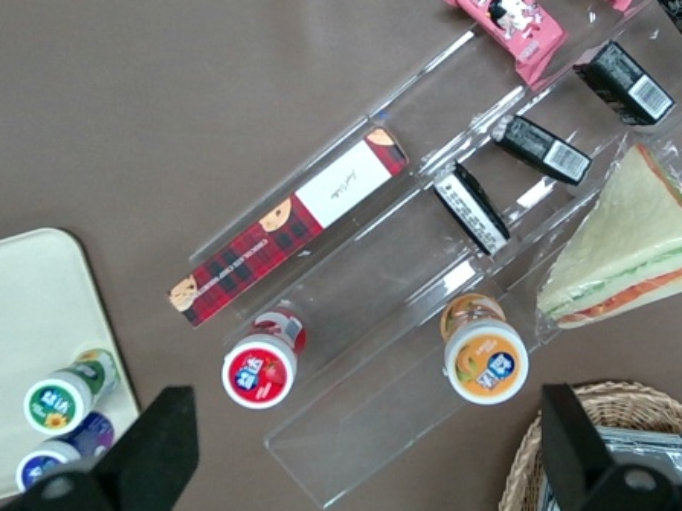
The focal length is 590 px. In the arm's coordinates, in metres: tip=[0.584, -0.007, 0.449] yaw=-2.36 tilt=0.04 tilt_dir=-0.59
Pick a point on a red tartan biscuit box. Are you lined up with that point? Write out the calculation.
Red tartan biscuit box: pixel (376, 157)
Spot straight below the gripper: (407, 199)
Gap right in the image: about -0.023 m
Gap up in the image: about 0.048 m
Image right, in the arm's axes = (cos(yaw), sin(yaw)) = (cos(-2.36), sin(-2.36)) = (-0.710, -0.704)
Image up, in the arm's axes = (-sin(yaw), cos(yaw)) = (0.704, -0.710)
Move = gap right * image right + gap up * image up = -0.023 * (-0.710, -0.704) + 0.048 * (0.704, -0.710) = (0.050, -0.018) m
Goal = tip + move = (0.584, -0.007) + (0.050, -0.018) = (0.634, -0.025) m
Distance to move = sqrt(0.050^2 + (-0.018)^2) = 0.053 m
Lined up (within 0.02 m)? 0.053 >= 0.02, so no
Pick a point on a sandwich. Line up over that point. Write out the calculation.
Sandwich: pixel (646, 244)
Spot straight below the gripper: (407, 199)
Gap right in the image: about 0.161 m
Gap up in the image: about -0.007 m
Image right, in the arm's axes = (cos(yaw), sin(yaw)) = (cos(-2.36), sin(-2.36)) = (-0.710, -0.704)
Image up, in the arm's axes = (-sin(yaw), cos(yaw)) = (0.704, -0.710)
Move = gap right * image right + gap up * image up = 0.161 * (-0.710, -0.704) + (-0.007) * (0.704, -0.710) = (-0.119, -0.108) m
Goal = tip + move = (0.584, -0.007) + (-0.119, -0.108) = (0.465, -0.115) m
Distance to move = sqrt((-0.119)^2 + (-0.108)^2) = 0.161 m
Lined up already (within 0.02 m)? 0.161 >= 0.02, so no
